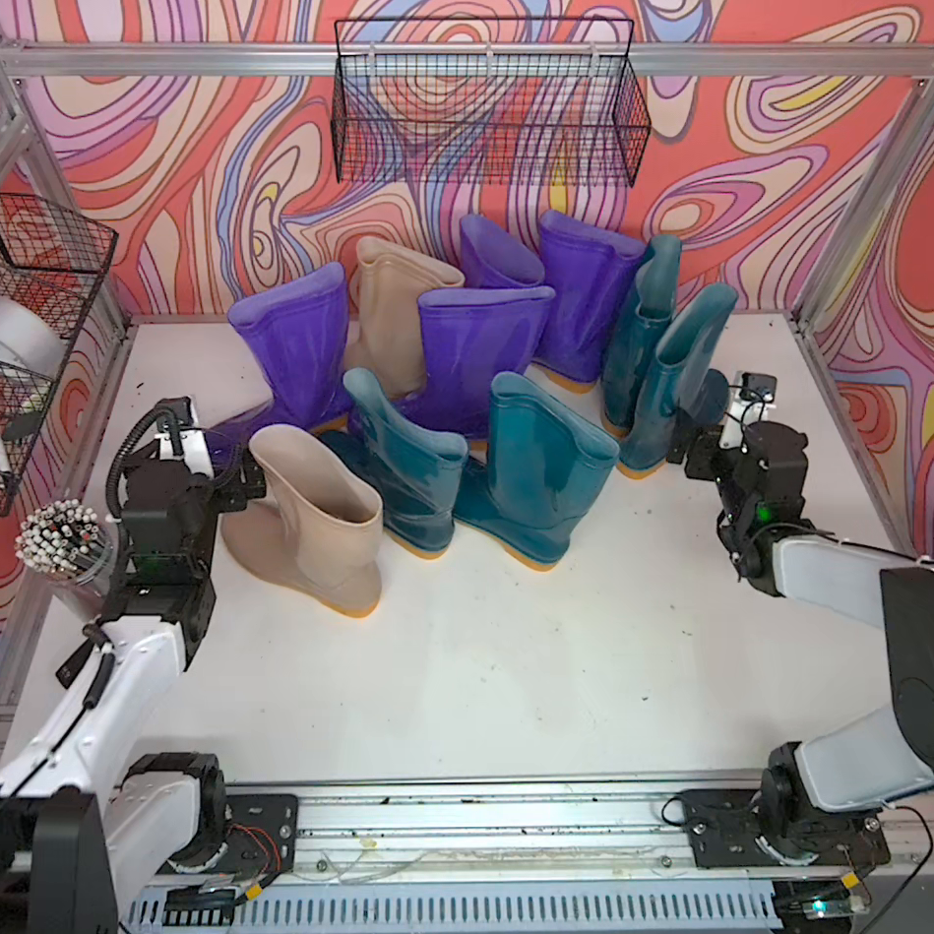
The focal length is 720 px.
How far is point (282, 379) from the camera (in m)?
0.941
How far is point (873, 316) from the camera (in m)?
1.093
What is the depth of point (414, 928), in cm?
70.1
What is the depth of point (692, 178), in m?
1.071
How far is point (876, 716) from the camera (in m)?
0.553
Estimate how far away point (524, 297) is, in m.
0.891
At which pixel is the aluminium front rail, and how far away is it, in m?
(541, 838), 0.764 m
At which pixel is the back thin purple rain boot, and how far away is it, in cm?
(491, 255), 98.2 cm
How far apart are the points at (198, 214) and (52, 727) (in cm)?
81.2
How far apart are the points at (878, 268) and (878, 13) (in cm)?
36.2
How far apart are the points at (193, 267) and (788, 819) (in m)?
1.074
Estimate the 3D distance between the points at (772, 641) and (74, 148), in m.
1.133
